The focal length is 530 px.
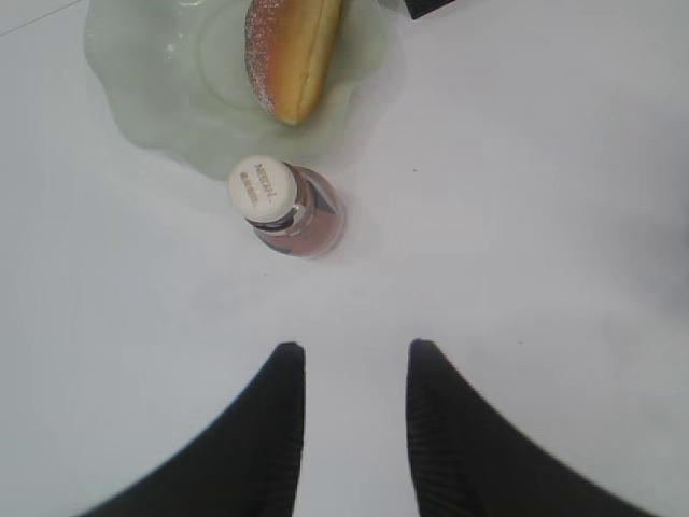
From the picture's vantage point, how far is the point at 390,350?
15.80 inches

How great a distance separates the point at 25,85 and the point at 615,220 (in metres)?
0.482

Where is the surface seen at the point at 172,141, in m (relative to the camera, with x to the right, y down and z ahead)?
(-0.124, -0.072, 0.382)

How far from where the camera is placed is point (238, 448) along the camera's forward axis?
0.251 ft

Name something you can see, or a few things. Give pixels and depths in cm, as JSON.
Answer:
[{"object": "bottle", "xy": [282, 206], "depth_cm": 25.2}, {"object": "bread", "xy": [292, 55], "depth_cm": 36.1}]

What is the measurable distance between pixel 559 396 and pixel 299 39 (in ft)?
1.027

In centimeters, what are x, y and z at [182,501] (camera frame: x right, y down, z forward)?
(-1.9, 3.1, 6.3)

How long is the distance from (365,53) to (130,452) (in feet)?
1.151

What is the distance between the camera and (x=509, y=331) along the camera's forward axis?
0.393 metres

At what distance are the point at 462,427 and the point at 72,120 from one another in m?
0.450

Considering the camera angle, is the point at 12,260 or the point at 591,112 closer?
the point at 591,112

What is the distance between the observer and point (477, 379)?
39.4 cm

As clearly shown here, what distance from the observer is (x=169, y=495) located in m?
0.064

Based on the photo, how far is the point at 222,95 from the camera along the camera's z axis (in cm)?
42.3

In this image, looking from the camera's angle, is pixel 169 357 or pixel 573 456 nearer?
pixel 573 456

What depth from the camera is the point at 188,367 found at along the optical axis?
0.417 m

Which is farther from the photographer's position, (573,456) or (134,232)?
(134,232)

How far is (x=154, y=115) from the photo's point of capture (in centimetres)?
39.2
